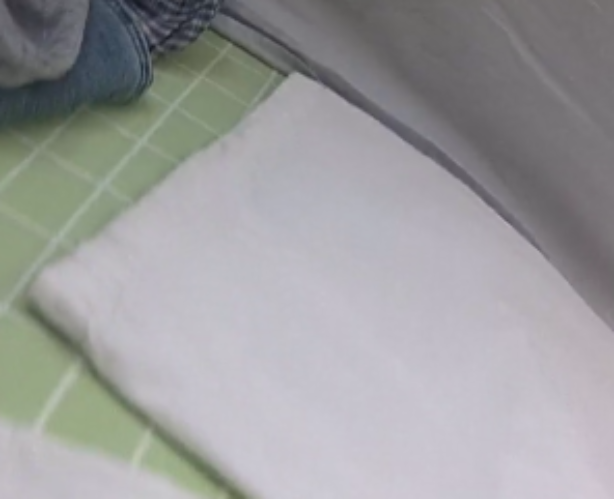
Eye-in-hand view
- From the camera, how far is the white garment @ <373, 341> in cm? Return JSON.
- {"value_cm": 35.0}
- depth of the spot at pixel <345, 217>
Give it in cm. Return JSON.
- {"value_cm": 40.1}
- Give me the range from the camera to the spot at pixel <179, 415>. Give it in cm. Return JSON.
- {"value_cm": 25.9}
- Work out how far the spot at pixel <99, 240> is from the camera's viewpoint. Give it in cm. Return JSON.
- {"value_cm": 28.8}
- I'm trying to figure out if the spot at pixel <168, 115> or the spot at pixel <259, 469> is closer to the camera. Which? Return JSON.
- {"value": "spot at pixel <259, 469>"}
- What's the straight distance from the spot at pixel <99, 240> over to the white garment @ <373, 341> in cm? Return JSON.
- {"value_cm": 15.0}
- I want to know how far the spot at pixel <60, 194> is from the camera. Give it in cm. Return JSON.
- {"value_cm": 30.0}
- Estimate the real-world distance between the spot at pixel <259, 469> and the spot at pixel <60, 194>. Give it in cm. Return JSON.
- {"value_cm": 15.6}
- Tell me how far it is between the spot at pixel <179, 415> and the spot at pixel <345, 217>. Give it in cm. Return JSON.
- {"value_cm": 18.1}
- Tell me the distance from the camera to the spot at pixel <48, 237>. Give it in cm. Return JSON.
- {"value_cm": 28.0}
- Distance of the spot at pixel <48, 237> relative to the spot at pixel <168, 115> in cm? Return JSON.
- {"value_cm": 12.9}
